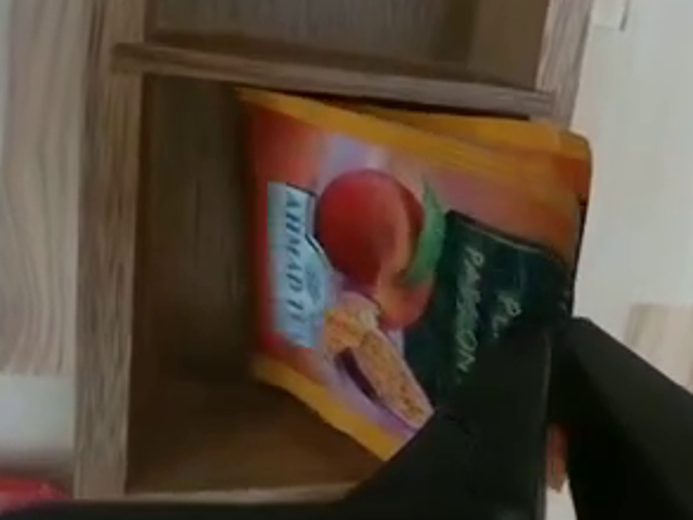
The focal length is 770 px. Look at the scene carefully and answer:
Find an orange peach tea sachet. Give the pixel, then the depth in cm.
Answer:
(393, 263), 12.8 cm

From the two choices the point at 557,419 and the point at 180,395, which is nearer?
the point at 557,419

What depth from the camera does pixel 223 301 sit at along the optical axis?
18.0cm

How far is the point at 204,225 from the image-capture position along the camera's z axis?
173mm

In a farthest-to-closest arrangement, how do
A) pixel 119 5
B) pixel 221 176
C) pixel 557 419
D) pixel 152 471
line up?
pixel 221 176
pixel 152 471
pixel 119 5
pixel 557 419

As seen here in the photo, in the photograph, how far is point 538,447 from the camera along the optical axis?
0.223 ft

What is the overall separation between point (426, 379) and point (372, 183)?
3.4 cm

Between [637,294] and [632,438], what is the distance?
14.6cm

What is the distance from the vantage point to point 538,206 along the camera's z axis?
0.104 metres

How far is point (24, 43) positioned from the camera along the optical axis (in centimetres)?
15.9

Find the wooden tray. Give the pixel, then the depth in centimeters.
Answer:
(112, 254), 12.8 centimeters

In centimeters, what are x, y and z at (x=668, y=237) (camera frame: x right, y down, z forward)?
(8.8, -0.6, 19.9)

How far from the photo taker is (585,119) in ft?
0.601

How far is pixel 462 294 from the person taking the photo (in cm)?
11.7

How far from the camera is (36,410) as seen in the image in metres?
0.187

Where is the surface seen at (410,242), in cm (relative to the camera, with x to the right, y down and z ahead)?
(1.1, -0.3, 12.4)

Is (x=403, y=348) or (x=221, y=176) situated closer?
(x=403, y=348)

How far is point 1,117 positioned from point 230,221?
4.8cm

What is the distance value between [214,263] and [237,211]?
13mm
